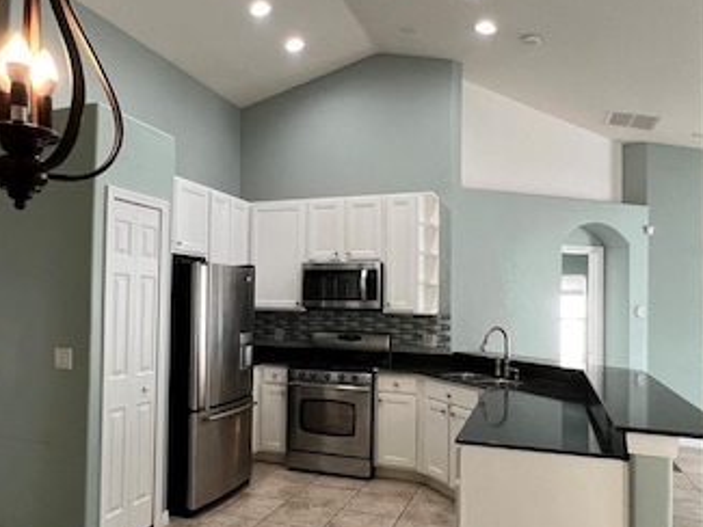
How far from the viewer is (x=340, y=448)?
4.75 metres

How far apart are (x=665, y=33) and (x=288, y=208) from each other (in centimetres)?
313

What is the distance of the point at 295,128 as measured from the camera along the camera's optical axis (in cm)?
569

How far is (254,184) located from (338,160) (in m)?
0.92

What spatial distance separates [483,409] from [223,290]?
1947mm

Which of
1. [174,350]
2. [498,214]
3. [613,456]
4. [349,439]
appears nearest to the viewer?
[613,456]

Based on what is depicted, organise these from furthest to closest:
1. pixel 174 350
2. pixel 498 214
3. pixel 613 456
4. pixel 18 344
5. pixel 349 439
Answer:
1. pixel 498 214
2. pixel 349 439
3. pixel 174 350
4. pixel 18 344
5. pixel 613 456

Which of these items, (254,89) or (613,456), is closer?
(613,456)

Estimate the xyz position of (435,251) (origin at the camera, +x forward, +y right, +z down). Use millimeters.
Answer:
(5104, 711, -97)

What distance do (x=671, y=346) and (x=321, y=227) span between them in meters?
3.76

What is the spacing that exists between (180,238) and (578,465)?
3132mm

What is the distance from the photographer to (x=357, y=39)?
513 cm

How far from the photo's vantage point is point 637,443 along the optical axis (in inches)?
83.3

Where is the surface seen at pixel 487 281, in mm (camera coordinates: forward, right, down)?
(5517, 1251, 181)

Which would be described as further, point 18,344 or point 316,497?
point 316,497

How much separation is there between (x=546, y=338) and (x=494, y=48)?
2.73m

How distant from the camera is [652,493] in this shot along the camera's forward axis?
2.10m

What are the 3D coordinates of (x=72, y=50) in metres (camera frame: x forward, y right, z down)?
(1.51, -0.75, -0.57)

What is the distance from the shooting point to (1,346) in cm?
314

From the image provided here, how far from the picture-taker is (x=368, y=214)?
5.09m

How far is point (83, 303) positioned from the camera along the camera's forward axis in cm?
298

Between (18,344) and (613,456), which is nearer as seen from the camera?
(613,456)

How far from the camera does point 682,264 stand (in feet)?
20.0
